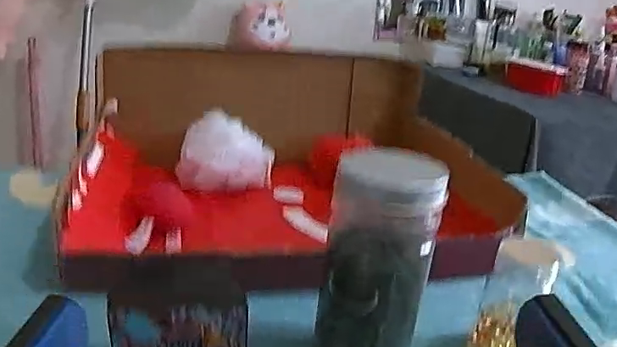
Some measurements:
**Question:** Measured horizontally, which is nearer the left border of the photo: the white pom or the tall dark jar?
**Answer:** the white pom

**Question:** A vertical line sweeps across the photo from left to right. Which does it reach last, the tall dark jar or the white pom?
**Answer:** the tall dark jar

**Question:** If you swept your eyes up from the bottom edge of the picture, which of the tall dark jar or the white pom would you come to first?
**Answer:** the tall dark jar

